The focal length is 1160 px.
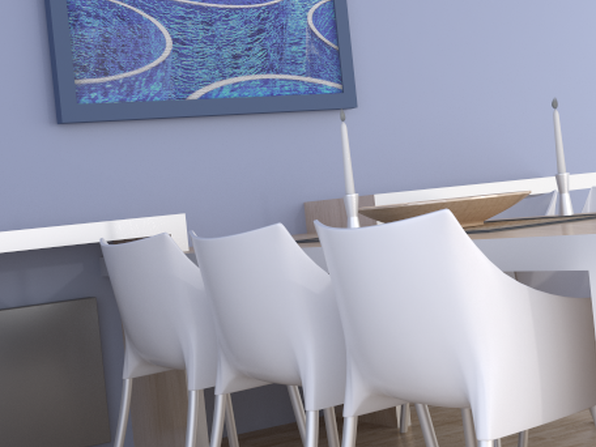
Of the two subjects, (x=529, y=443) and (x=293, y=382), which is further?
(x=529, y=443)

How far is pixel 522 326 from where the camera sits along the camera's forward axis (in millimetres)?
2186

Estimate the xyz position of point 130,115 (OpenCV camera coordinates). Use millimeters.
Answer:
(-595, -382, 4080)

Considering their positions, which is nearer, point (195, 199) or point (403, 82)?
point (195, 199)

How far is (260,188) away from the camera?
4.44 meters

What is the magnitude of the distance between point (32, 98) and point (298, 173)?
1.11 metres

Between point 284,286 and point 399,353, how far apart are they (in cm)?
44

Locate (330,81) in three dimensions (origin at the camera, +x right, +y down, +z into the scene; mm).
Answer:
(125, -557, 4554)

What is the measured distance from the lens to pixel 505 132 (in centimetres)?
514

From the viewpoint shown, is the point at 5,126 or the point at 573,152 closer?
the point at 5,126

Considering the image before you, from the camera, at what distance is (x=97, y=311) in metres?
3.97

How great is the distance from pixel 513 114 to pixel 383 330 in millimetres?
3080

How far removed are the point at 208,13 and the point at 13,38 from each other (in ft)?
2.43

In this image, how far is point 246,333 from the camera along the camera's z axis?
2.74 meters

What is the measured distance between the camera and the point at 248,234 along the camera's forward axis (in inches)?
104

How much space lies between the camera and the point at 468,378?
2.16 meters

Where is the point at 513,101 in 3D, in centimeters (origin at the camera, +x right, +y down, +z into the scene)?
(95, -54, 517)

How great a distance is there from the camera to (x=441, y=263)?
2141 millimetres

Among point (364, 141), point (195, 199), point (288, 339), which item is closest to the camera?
point (288, 339)

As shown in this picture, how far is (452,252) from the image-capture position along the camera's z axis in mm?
2129

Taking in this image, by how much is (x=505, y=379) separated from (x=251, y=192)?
2.37 m

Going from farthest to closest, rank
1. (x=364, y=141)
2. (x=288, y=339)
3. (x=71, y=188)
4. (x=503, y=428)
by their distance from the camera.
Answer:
(x=364, y=141)
(x=71, y=188)
(x=288, y=339)
(x=503, y=428)

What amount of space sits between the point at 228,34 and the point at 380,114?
798mm
